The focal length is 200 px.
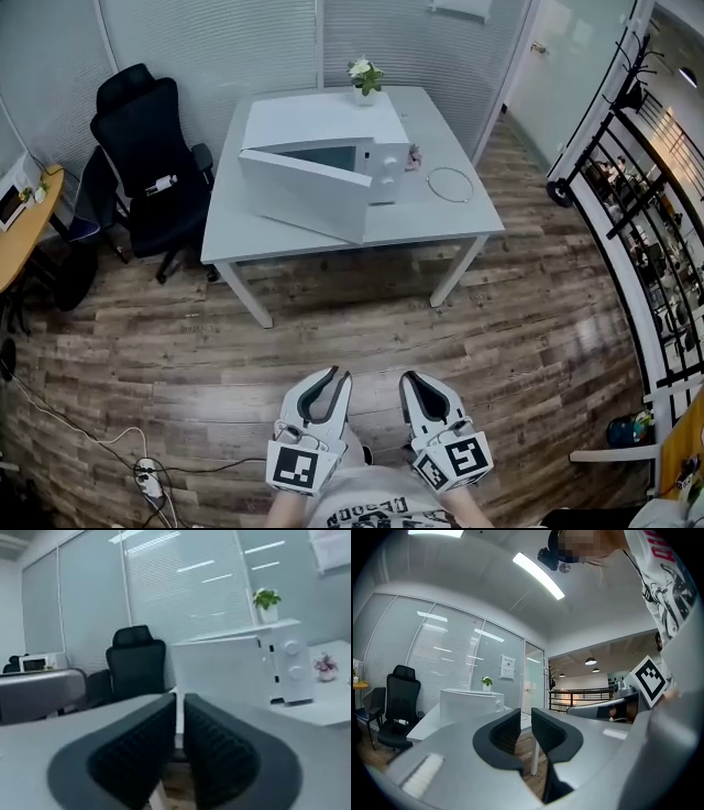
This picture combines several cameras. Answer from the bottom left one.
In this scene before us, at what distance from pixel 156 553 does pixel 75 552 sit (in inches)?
46.21

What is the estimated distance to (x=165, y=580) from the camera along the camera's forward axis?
5.236 ft

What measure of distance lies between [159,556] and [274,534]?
980 mm

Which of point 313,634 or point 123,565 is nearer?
point 313,634

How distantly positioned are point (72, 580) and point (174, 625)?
1.433 meters

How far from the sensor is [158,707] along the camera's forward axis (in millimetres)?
106

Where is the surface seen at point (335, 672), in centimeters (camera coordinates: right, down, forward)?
(58.4, 5.1, 66.2)

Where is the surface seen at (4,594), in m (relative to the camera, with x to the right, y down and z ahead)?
(-2.660, -0.938, 2.497)

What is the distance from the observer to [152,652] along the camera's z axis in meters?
1.680

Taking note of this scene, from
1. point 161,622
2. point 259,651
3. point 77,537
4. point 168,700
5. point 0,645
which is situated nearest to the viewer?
point 168,700

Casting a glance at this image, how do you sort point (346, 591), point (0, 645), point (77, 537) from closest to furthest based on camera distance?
point (346, 591) < point (77, 537) < point (0, 645)

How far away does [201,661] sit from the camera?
24.80 inches

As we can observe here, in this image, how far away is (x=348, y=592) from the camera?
105.9 centimetres

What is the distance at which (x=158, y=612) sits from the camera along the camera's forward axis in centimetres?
170.1

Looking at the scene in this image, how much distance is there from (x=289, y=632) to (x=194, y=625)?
1086mm

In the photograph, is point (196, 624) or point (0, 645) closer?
point (196, 624)

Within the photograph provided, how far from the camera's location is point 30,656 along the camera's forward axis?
6.533ft

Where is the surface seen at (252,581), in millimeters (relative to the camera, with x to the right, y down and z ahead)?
(566, -606, 1310)

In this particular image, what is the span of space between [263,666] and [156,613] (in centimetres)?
137.3

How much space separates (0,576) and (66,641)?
170.2cm

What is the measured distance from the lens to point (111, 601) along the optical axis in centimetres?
189.6

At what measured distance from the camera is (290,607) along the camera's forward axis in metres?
1.260

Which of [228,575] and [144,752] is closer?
[144,752]
